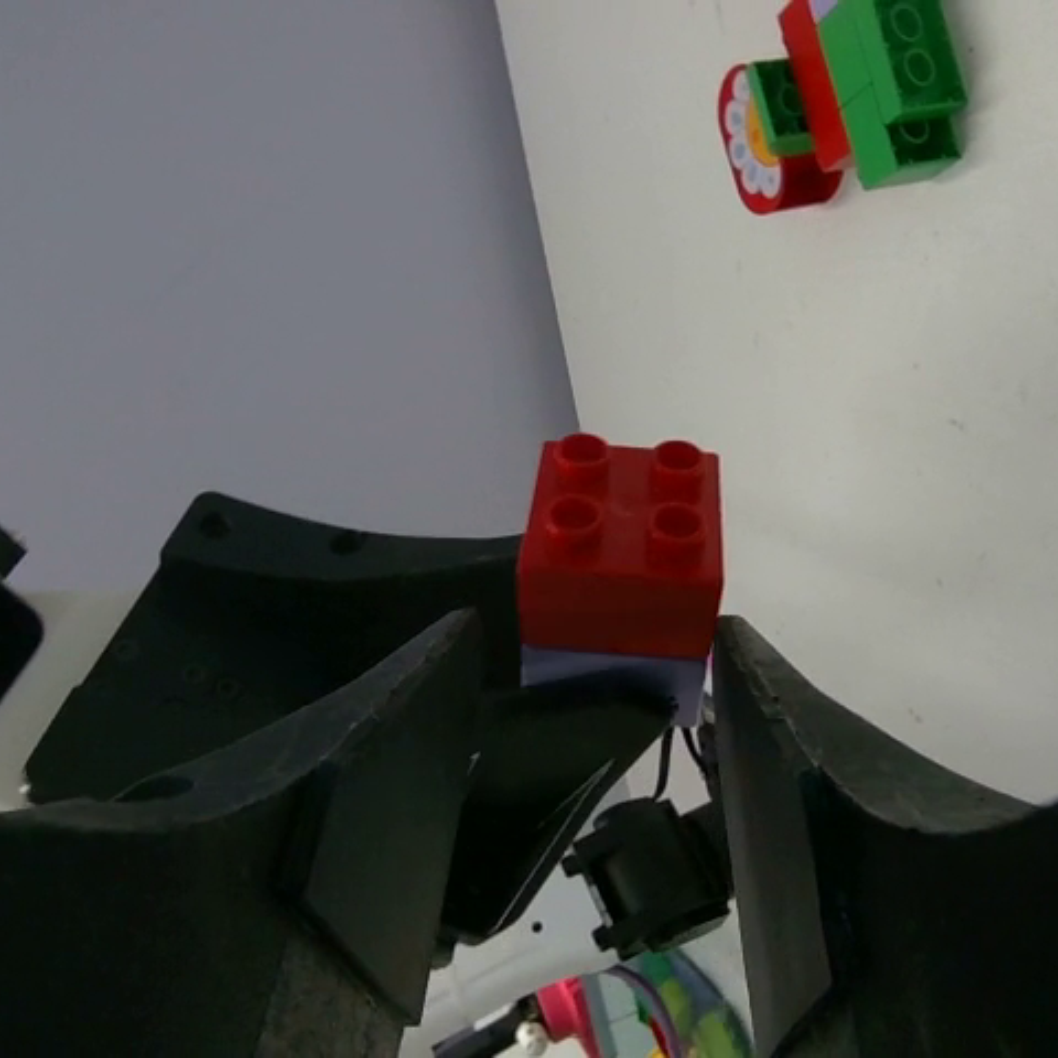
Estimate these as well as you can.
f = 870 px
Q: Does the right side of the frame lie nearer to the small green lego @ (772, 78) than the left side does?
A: yes
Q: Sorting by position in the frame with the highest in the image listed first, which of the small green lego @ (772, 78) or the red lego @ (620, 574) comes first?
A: the small green lego
